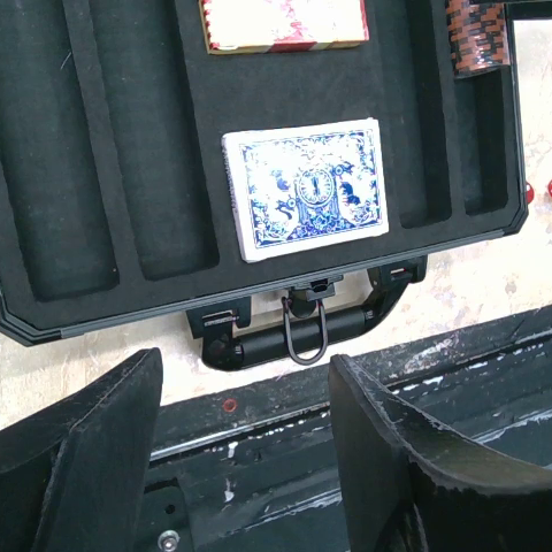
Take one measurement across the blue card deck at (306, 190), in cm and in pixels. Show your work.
Actual span ~ 6.5 cm
Edges: (299, 127), (313, 247)
Apparent span = sqrt((313 - 299)**2 + (247 - 127)**2) = 121 px
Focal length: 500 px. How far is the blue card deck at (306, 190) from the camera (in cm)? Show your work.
Depth = focal length * actual span / apparent span = 500 * 6.5 / 121 = 26.9 cm
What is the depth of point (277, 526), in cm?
34.7
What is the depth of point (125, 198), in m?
0.243
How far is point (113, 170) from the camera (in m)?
0.240
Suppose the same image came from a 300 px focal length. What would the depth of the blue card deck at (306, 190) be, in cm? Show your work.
Depth = focal length * actual span / apparent span = 300 * 6.5 / 121 = 16.1 cm
